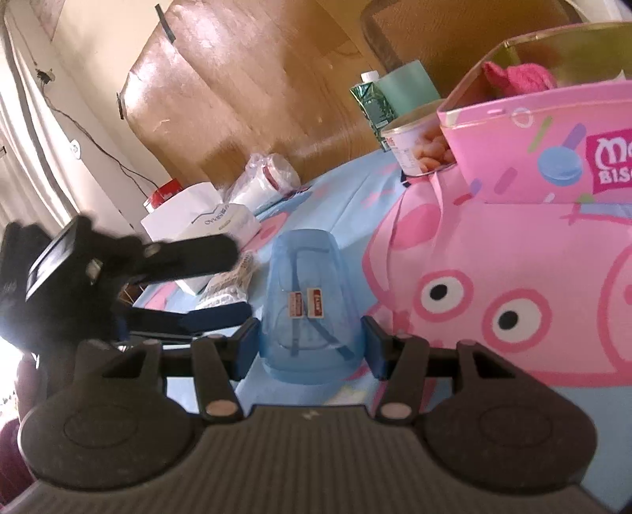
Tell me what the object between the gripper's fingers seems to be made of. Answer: Translucent plastic
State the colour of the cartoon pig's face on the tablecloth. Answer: The cartoon pig's face is pink.
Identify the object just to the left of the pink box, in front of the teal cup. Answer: It is a snack tub with pictures of round brown snacks on its side.
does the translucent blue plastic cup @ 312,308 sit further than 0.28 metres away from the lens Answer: no
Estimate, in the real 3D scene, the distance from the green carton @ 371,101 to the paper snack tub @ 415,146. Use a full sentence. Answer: In the real scene, the green carton @ 371,101 and the paper snack tub @ 415,146 are separated by 0.200 metres, point to point.
